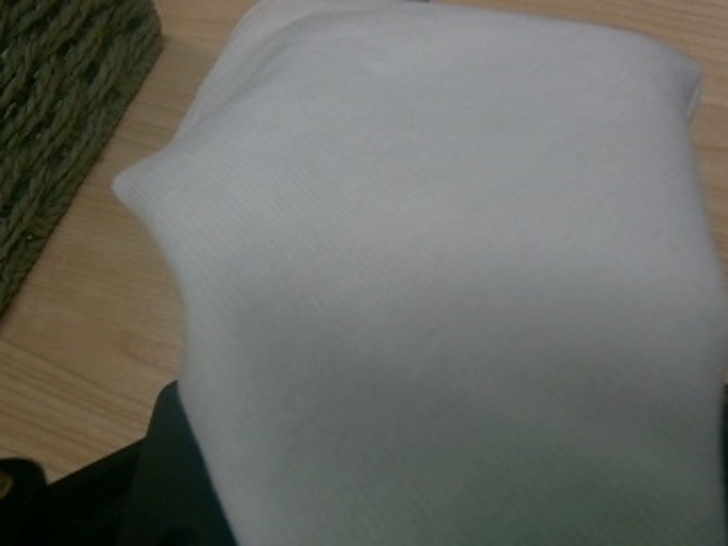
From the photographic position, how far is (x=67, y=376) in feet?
0.46

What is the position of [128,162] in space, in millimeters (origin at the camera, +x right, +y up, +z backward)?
(-77, 36, -164)

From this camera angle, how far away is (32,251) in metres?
0.15

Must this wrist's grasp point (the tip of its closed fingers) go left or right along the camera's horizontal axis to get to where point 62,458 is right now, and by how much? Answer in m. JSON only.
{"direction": "left", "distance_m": 0.091}

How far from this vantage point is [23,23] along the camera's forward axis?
0.420ft

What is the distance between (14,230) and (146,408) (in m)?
0.06

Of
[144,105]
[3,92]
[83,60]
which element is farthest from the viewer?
[144,105]

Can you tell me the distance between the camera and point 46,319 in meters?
0.14

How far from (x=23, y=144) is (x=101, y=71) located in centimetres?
3.5

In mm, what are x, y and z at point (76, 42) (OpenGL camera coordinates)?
(-84, 67, -145)

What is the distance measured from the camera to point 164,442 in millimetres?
66

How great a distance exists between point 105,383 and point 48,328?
0.03 meters

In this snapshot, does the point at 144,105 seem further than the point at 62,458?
Yes

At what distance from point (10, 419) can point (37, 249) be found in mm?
49

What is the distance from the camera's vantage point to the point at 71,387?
13.8 cm

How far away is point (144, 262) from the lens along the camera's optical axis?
5.92 inches

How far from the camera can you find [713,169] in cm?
15.2

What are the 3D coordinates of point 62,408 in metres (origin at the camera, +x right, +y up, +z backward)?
(-0.082, -0.037, -0.136)

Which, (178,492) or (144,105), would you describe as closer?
(178,492)

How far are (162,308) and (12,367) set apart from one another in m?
0.04

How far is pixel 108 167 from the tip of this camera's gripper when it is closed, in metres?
0.12

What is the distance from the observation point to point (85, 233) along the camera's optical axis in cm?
15.5

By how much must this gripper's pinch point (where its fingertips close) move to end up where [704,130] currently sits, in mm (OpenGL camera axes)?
(99, 53, -45)

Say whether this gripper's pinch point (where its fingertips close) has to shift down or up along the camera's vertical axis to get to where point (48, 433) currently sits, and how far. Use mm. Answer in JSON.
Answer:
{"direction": "down", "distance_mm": 37}

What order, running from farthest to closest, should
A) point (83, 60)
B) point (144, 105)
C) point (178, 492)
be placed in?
point (144, 105) > point (83, 60) > point (178, 492)

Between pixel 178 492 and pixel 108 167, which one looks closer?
pixel 178 492
